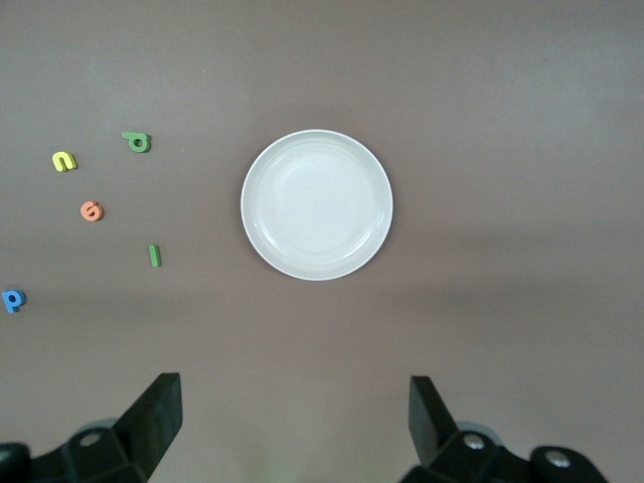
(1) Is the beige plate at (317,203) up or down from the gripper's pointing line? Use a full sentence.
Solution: In gripper coordinates, the vertical direction toward the beige plate at (317,203) is up.
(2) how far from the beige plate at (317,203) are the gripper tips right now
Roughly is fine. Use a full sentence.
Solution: Right now, the beige plate at (317,203) is 38 centimeters from the gripper tips.
